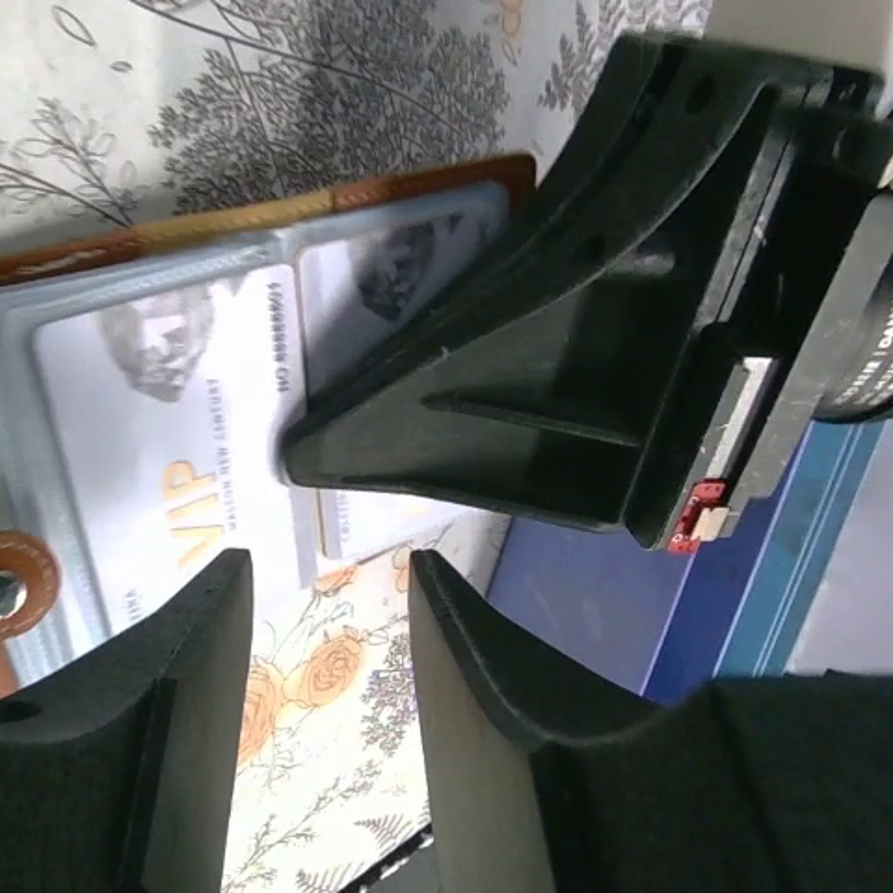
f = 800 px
Would moving the gripper 50 mm in its pointing direction leave it still before the whitish credit card at <166, 438>?
Answer:
No
What lateral offset separates the whitish credit card at <166, 438> from the gripper's fingertips? In millimetres, please.
Answer:
Left by 36 mm
